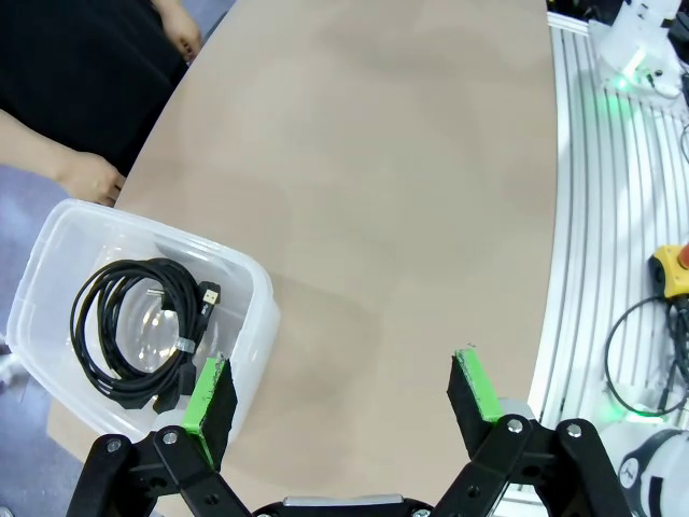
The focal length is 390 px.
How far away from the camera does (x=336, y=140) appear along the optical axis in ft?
1.611

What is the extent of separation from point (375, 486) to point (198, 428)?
12.78 inches

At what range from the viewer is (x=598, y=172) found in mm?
576

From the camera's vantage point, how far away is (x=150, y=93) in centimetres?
62.1

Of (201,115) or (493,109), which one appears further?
(201,115)

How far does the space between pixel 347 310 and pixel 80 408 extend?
0.305 m

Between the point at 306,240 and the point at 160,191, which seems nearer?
the point at 306,240

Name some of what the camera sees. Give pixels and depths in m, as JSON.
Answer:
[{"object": "coil", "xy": [135, 324], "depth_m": 0.444}, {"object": "box", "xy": [253, 282], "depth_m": 0.323}]

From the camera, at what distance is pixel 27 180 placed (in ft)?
6.192

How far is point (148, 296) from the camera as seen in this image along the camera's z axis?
45.4cm

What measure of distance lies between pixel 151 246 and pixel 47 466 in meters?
1.763

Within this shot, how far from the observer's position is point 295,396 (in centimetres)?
39.8

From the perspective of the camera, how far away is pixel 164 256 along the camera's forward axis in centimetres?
45.2

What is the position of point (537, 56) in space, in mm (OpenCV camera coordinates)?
(303, -326, 497)

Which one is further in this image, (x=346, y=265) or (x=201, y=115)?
(x=201, y=115)

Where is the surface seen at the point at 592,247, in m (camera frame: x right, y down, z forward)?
(0.401, -0.029, 0.540)

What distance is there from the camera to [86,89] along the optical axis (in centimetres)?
51.1

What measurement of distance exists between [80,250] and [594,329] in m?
0.743
